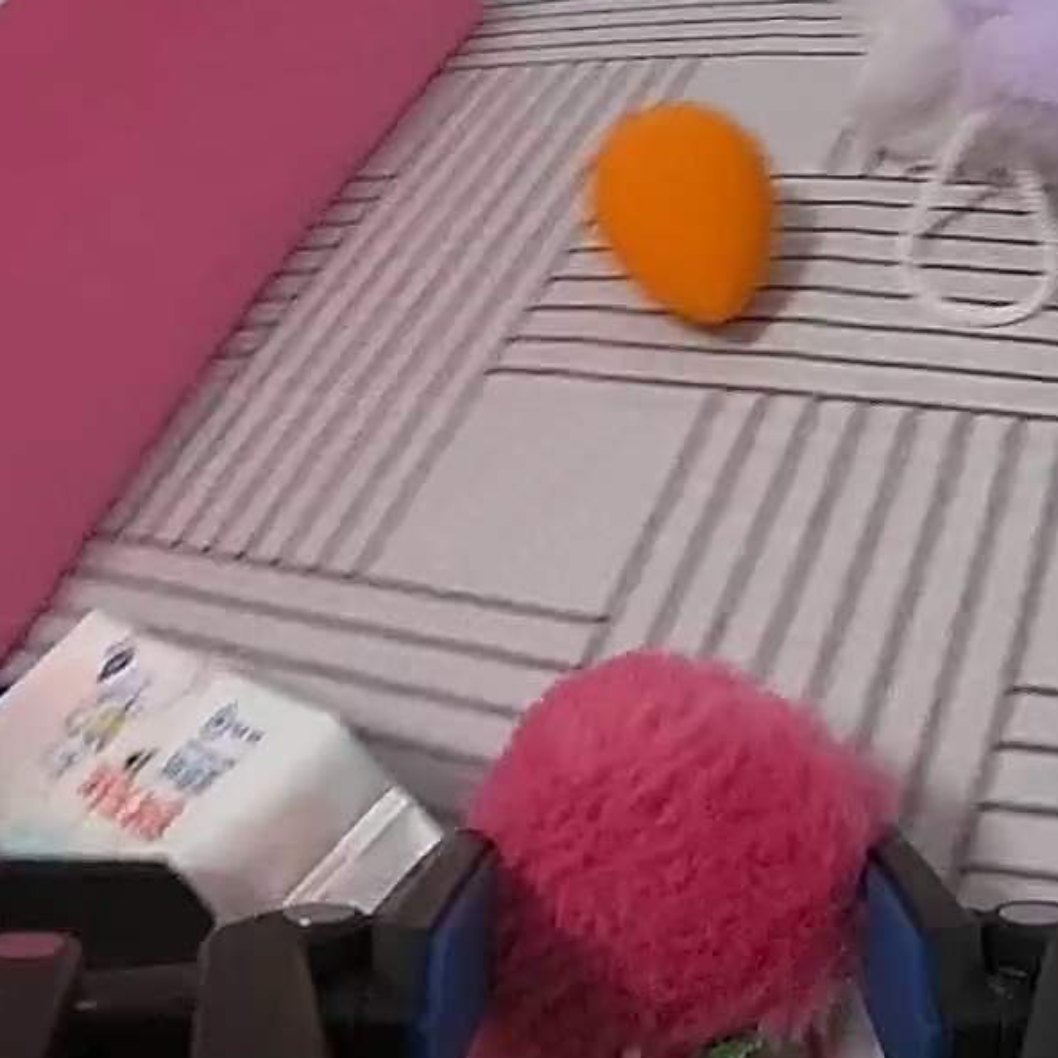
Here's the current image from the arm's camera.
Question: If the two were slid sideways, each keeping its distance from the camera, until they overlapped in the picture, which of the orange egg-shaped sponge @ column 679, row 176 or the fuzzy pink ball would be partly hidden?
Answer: the orange egg-shaped sponge

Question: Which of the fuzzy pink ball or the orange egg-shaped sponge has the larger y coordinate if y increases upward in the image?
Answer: the orange egg-shaped sponge

